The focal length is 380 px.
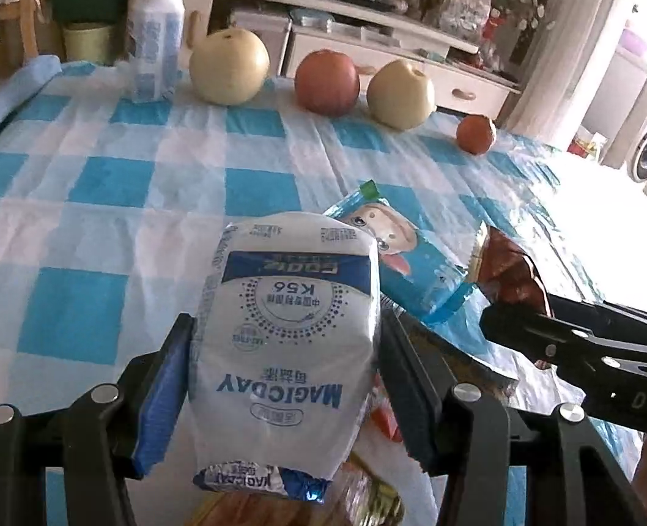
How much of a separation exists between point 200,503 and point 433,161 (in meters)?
0.37

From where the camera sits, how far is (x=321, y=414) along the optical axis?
9.6 cm

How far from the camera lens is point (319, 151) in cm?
33.2

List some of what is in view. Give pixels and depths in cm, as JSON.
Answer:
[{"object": "checked tablecloth", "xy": [78, 205], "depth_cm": 20.8}, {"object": "red packet", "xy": [506, 275], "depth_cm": 15.1}, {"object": "red apple", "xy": [327, 81], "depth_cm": 35.7}, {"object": "white bottle", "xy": [158, 33], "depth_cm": 26.6}, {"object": "small orange", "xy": [476, 133], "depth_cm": 41.9}]

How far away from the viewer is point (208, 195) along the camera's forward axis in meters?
0.25

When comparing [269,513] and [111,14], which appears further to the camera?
[111,14]

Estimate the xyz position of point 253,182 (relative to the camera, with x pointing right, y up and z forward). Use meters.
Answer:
(-0.053, 0.060, 0.275)

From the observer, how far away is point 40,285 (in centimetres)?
16.3

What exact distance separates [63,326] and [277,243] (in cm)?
12.6

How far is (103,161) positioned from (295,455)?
0.26 m

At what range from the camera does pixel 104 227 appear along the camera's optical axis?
0.20m

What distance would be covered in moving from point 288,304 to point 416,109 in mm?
353

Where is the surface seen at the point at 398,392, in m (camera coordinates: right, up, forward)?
(0.020, -0.035, 0.095)

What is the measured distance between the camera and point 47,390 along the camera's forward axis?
132mm

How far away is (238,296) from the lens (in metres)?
0.11

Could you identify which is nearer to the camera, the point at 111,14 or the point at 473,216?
the point at 473,216

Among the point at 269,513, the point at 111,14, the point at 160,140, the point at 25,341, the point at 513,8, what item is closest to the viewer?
the point at 269,513

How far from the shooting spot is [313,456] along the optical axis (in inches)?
3.59
